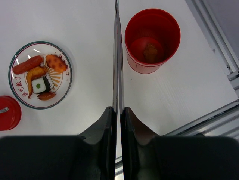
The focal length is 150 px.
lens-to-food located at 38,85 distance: 16.6 inches
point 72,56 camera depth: 17.3 inches
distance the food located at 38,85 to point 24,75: 2.8 inches
